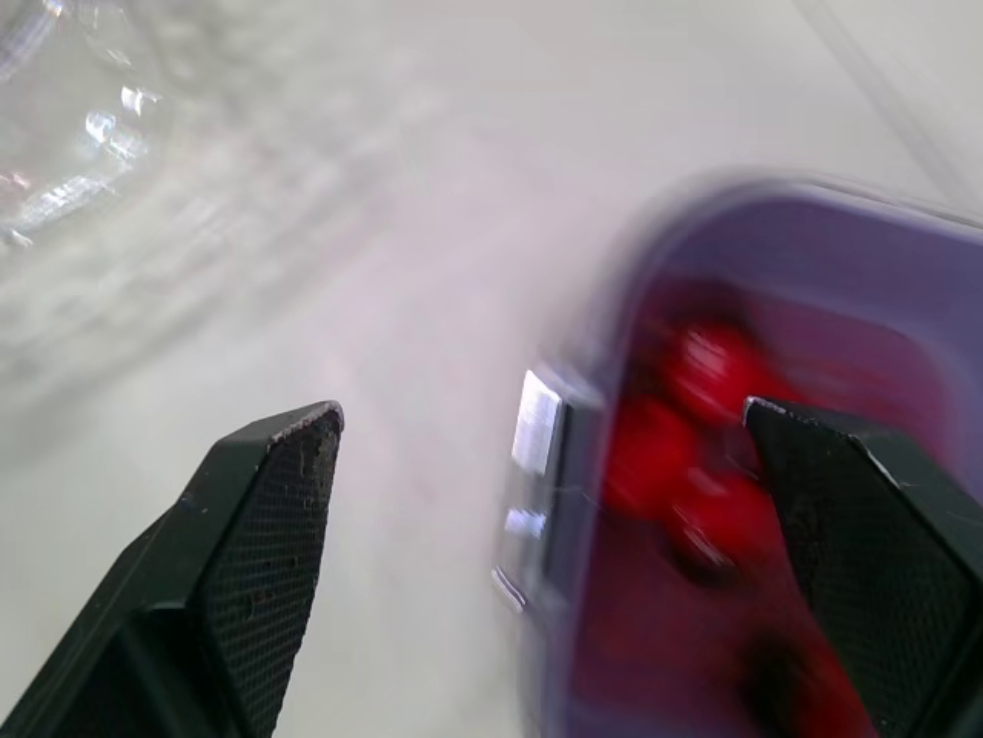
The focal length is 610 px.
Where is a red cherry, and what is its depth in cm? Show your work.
Location: (714, 368)
Opposite edges: (683, 404), (745, 336)
Apparent size = sqrt((745 - 683)^2 + (404 - 336)^2) = 92 px
Physical size: about 2.4 cm
Distance = focal length * physical size / apparent size = 610 * 2.4 / 92 = 15.9 cm
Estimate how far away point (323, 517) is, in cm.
9.4
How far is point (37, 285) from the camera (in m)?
0.170
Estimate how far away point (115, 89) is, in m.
0.176
